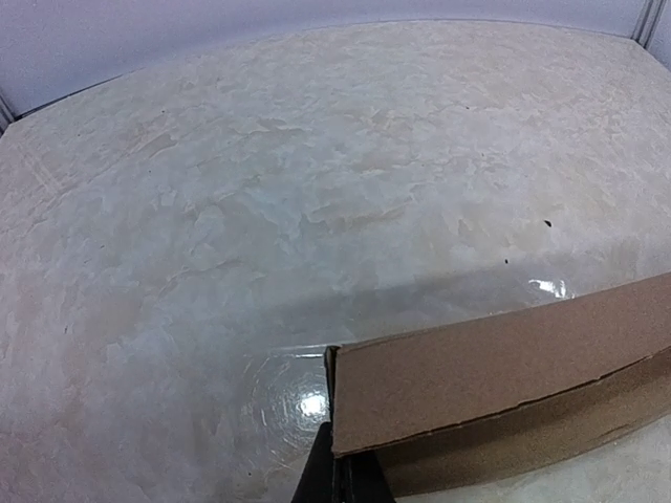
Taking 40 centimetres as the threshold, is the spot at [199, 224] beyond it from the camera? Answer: No
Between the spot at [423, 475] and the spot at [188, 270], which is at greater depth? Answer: The spot at [188, 270]
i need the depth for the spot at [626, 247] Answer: Roughly 22.8 centimetres
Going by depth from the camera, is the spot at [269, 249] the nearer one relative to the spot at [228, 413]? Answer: No
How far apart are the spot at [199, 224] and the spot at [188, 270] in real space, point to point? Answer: Roughly 3.9 centimetres
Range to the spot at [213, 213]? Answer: Roughly 26.6 centimetres
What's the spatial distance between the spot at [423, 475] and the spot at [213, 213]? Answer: Roughly 22.3 centimetres
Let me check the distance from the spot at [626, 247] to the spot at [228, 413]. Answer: Roughly 30.5 centimetres
